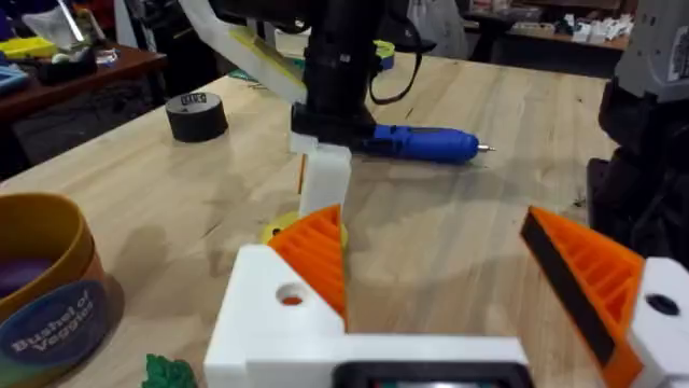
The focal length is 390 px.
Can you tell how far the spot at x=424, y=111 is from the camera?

Approximately 27.4 in.

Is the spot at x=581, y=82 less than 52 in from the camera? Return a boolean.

True

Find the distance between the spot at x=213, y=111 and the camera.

Approximately 24.0 in.

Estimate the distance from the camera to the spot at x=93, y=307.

Approximately 11.9 in.

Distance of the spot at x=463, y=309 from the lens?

Approximately 13.8 in.

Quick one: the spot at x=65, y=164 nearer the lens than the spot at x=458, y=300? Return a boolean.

False

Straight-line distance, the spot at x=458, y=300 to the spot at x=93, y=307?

Approximately 12.0 in.

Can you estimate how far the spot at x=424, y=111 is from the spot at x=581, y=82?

Approximately 14.8 in.

